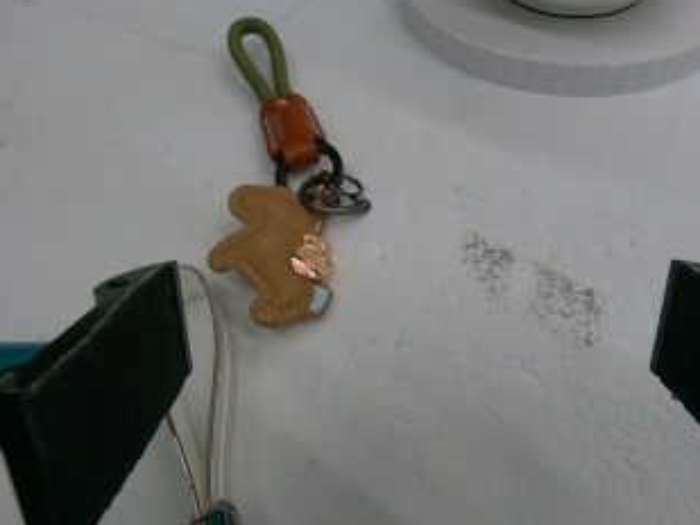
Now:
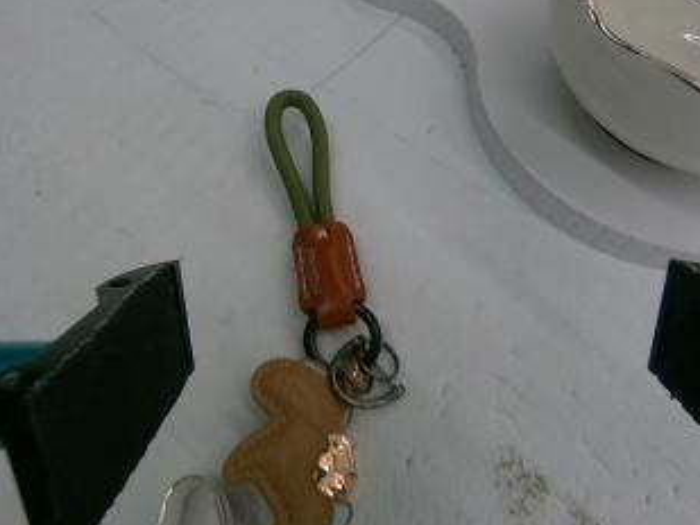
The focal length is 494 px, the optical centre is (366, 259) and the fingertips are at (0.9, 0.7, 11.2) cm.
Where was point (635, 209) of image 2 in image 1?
[553, 46]
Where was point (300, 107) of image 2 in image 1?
[257, 32]
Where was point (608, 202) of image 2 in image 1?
[527, 45]
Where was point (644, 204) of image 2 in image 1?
[561, 43]
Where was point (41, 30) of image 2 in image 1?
[39, 28]
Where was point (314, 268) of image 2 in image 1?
[279, 124]
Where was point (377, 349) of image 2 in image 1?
[341, 174]
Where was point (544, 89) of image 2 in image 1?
out of view
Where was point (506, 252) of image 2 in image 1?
[449, 104]
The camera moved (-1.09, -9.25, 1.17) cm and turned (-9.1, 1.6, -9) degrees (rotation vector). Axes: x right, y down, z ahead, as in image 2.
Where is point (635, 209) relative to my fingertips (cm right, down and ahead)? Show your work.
Same point in image 1: (553, 46)
Lens distortion: small
With the camera's turn undone = (553, 46) rotated by (9.1, -1.6, 9) degrees = (591, -17)
Shift in y = -17 - 209 = -226 px
Pixels from centre = -17 - 259 = -276 px
Depth = (focal length * move down - pixels from centre * move ahead) / shift = (494 * (-9.25) - (-276) * 1.17) / (-226) = (-4569.5 - (-322.92)) / (-226) = -4246.58 / (-226) = 18.8 cm
Right of the camera = (x - centre x) * depth / focal length = (635 - 366) * 18.8 / 494 = 10.2 cm
Down from the camera = (y - centre y) * depth / focal length = (209 - 259) * 18.8 / 494 = -1.9 cm
From the fingertips = (right, down, depth) - fingertips = (10.2, -1.9, 18.8) - (0.9, 0.7, 11.2) = (9.3, -2.6, 7.6) cm
If I closed now, would that point be between the fingertips? no
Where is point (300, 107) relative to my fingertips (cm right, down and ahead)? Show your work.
Same point in image 1: (257, 32)
Lens distortion: small
With the camera's turn undone = (257, 32) rotated by (9.1, -1.6, 9) degrees = (279, -91)
Shift in y = -91 - 107 = -198 px
Pixels from centre = -91 - 259 = -350 px
Depth = (focal length * move down - pixels from centre * move ahead) / shift = (494 * (-9.25) - (-350) * 1.17) / (-198) = (-4569.5 - (-409.5)) / (-198) = -4160 / (-198) = 21.0 cm
Right of the camera = (x - centre x) * depth / focal length = (300 - 366) * 21.0 / 494 = -2.8 cm
Down from the camera = (y - centre y) * depth / focal length = (107 - 259) * 21.0 / 494 = -6.5 cm
From the fingertips = (right, down, depth) - fingertips = (-2.8, -6.5, 21.0) - (0.9, 0.7, 11.2) = (-3.7, -7.2, 9.8) cm
If I closed now, would that point be between the fingertips? no
